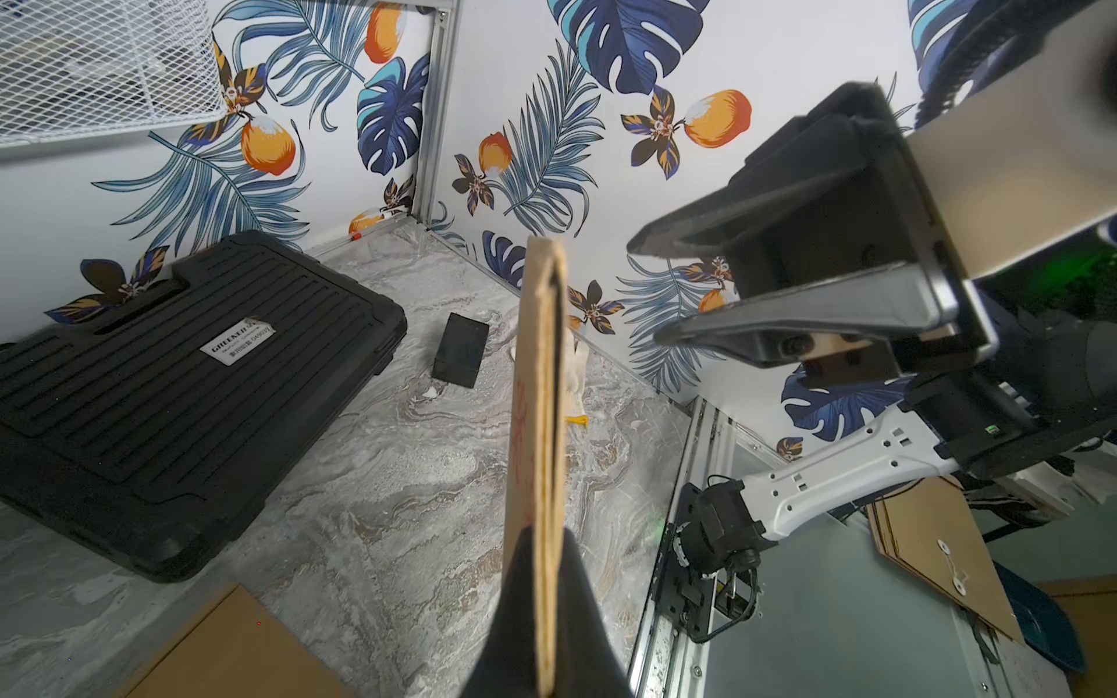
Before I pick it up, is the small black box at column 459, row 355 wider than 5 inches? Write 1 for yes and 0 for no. 0
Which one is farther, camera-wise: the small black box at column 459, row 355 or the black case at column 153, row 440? Looks like the small black box.
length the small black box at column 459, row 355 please It comes to about 10.8 centimetres.
